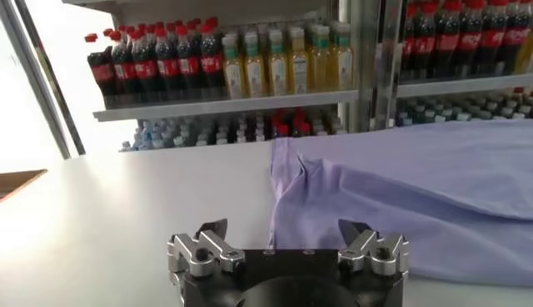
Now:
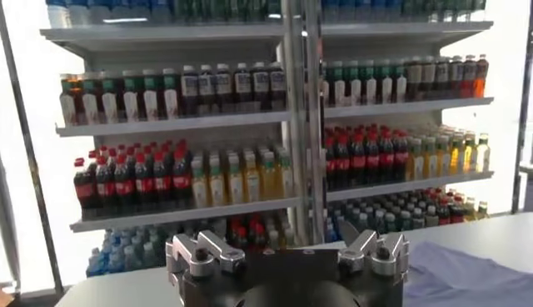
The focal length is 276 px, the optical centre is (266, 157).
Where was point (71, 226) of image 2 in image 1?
[94, 114]
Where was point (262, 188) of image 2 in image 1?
[312, 75]
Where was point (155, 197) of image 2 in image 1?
[181, 83]
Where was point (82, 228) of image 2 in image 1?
[107, 118]
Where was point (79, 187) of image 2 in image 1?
[95, 68]
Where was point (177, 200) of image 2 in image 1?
[208, 88]
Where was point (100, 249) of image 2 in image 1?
[131, 143]
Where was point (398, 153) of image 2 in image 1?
[512, 30]
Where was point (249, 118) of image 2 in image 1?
out of view
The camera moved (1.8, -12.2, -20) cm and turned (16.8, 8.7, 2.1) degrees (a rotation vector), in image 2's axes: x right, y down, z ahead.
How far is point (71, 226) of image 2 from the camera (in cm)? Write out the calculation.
Same point in image 1: (94, 114)
Lens distortion: small
Corrected for the turn = (94, 114) rotated by (-16.8, -8.7, -2.1) degrees = (29, 203)
Shift in x = 29 - 71 = -42 px
Pixels from centre = 29 - 266 = -237 px
Depth = (focal length * move right - pixels from centre * move ahead) / shift = (276 * 1.8 - (-237) * (-20)) / (-42) = (496.8 - 4740) / (-42) = -4243.2 / (-42) = 101.0 cm
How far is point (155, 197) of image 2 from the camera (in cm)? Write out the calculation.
Same point in image 1: (181, 83)
Lens distortion: small
Corrected for the turn = (181, 83) rotated by (-16.8, -8.7, -2.1) degrees = (135, 168)
Shift in y = 168 - 197 = -29 px
Pixels from centre = 168 - 157 = 11 px
Depth = (focal length * move down - pixels from centre * move ahead) / shift = (276 * (-12.2) - 11 * (-20)) / (-29) = (-3367.2 - (-220)) / (-29) = -3147.2 / (-29) = 108.5 cm
